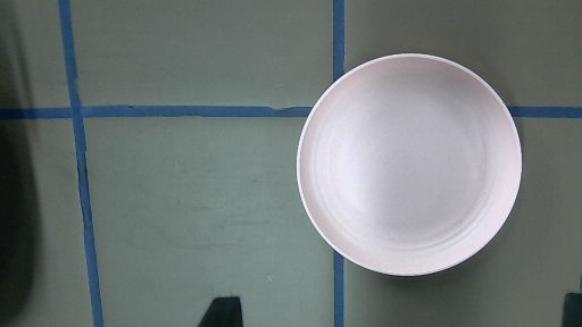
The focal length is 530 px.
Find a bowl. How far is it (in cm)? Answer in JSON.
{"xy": [410, 161], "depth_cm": 48.6}
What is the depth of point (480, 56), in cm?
47.1
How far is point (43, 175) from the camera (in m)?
0.494
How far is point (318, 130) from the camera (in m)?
0.471
